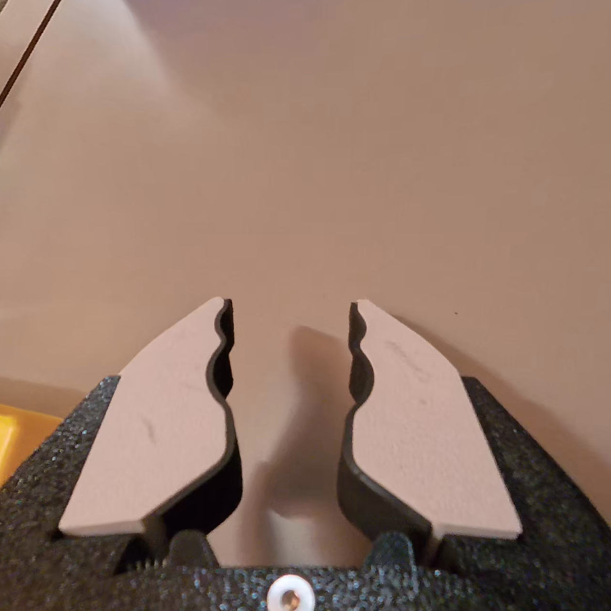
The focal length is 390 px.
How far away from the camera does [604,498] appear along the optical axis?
107 mm

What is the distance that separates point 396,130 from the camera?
190 millimetres

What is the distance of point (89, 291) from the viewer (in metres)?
0.24

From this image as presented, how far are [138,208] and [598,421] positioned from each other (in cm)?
25.7

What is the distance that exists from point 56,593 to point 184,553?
0.02 metres

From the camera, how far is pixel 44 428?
15.2 centimetres

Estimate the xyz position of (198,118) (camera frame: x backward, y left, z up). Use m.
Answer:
(-0.261, 0.071, 0.119)

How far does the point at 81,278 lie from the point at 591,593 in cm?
27.8

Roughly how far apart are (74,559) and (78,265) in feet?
0.80

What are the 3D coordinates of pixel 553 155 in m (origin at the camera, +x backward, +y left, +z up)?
(-0.154, -0.092, 0.055)

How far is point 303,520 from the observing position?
0.14m

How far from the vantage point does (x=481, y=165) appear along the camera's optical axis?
16.5 centimetres

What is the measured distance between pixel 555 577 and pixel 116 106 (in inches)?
14.79

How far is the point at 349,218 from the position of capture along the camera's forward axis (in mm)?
181

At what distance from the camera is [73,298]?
0.804ft

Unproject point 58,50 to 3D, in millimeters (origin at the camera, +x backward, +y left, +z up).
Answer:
(-413, 255, 259)

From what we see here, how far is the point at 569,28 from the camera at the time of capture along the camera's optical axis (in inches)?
6.81
